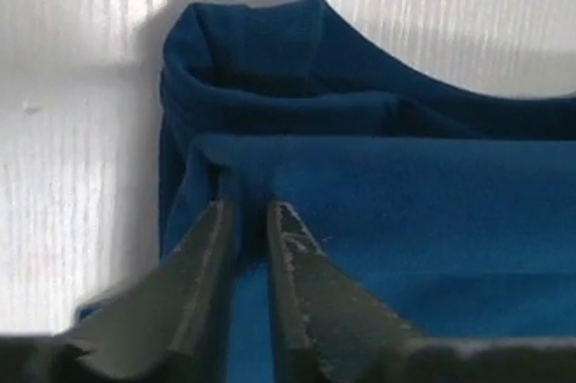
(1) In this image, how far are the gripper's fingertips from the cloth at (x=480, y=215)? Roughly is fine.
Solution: The fingertips are 3 inches from the cloth at (x=480, y=215).
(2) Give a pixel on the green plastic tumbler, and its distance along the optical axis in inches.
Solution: I don't see a green plastic tumbler.
